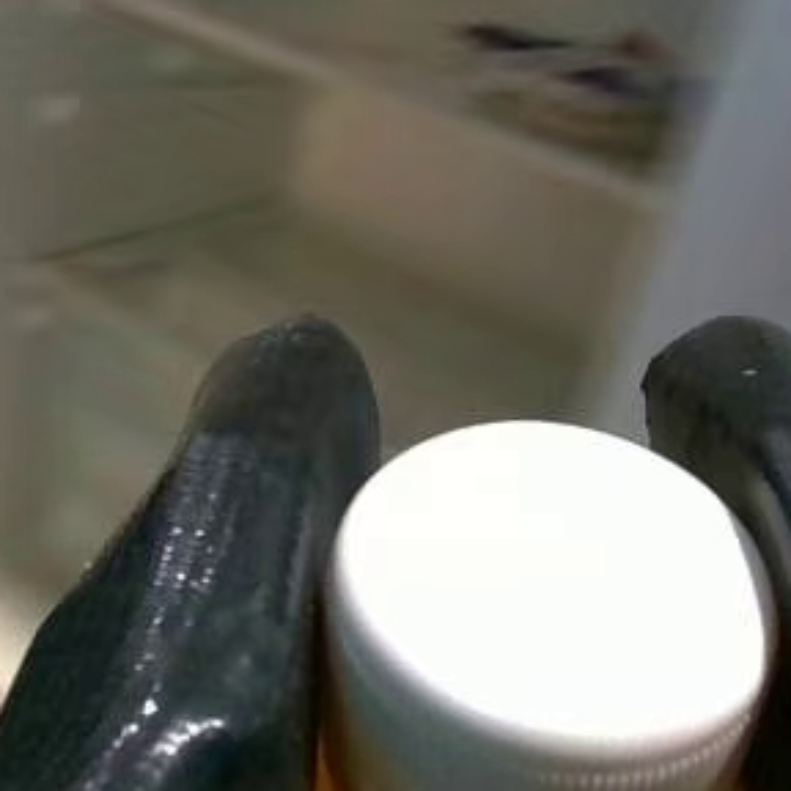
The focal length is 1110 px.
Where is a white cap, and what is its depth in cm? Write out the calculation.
Location: (550, 613)
Opposite edges: (330, 674), (764, 674)
Size in pixels = 764 - 330 = 434 px
Physical size ≈ 2.5 cm
Distance from the camera = focal length * physical size / size in pixels = 1110 * 2.5 / 434 = 6.4 cm
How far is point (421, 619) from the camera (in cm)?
6.5
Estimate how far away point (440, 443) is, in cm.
7.7
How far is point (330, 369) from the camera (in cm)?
8.4
